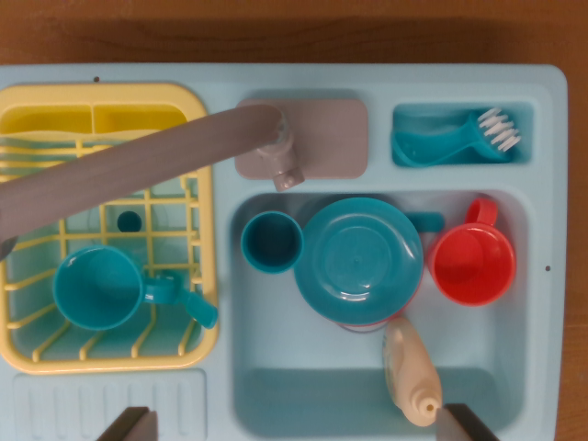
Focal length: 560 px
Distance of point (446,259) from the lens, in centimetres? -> 40.1 centimeters
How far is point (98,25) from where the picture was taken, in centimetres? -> 39.8 centimeters
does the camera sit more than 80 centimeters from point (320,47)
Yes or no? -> no
